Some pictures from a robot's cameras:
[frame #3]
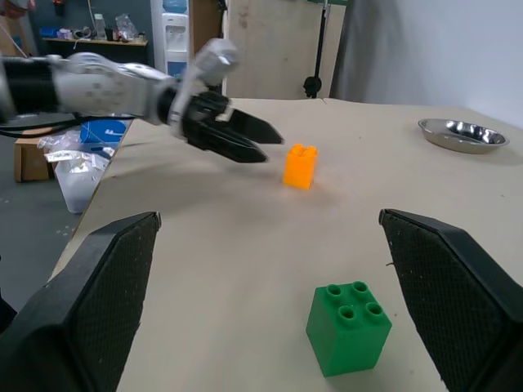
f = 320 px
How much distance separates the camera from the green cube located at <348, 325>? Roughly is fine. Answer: Depth: 168 millimeters.
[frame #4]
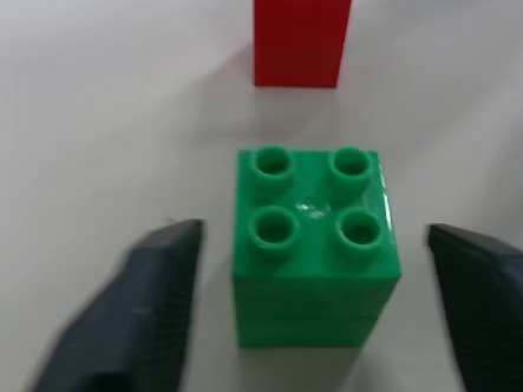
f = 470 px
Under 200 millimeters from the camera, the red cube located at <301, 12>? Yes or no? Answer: Yes.
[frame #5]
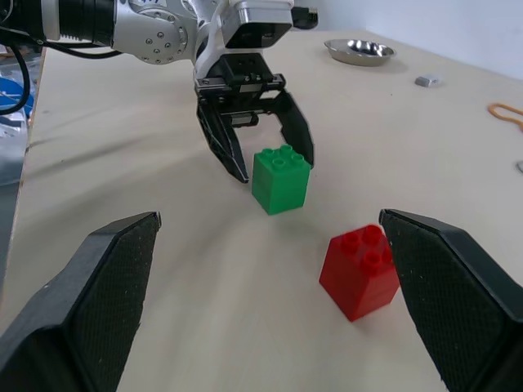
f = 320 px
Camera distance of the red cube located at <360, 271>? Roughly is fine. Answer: 164 millimeters, roughly.
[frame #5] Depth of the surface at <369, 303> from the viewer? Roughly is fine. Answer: That's 175 millimeters.
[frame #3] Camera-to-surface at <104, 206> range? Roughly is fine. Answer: The depth is 316 millimeters.
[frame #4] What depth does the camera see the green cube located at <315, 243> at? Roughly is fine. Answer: Roughly 91 millimeters from the viewpoint.
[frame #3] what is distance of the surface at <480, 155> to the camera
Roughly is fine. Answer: The camera is 537 millimeters from the surface at <480, 155>.
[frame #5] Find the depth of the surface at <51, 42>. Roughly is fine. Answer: Depth: 284 millimeters.
